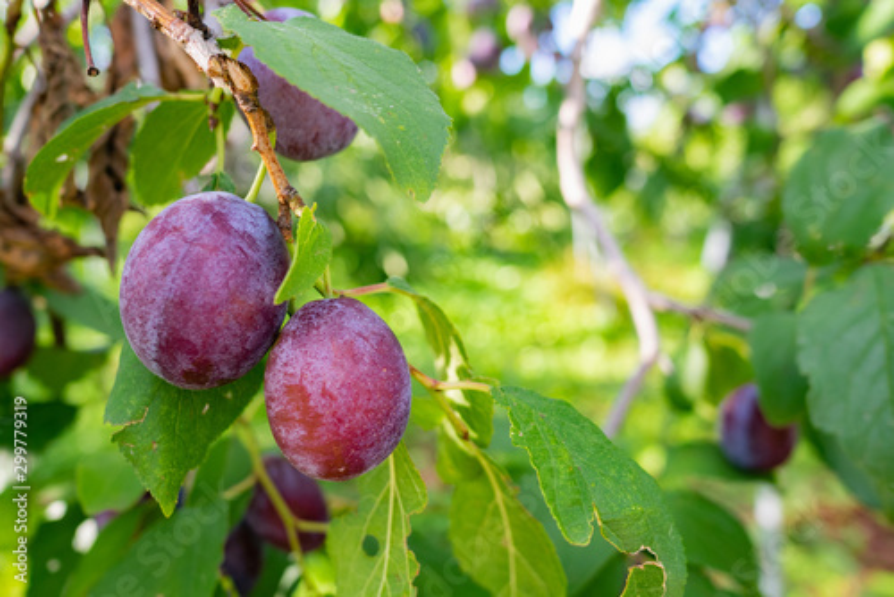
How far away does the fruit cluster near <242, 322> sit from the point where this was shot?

21.3 cm

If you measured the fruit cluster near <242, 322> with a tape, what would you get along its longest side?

7.5 cm

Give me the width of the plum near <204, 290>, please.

3.7 cm

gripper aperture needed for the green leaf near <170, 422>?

3.8 cm

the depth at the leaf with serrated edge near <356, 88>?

20.6 cm

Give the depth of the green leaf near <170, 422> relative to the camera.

23.1 cm

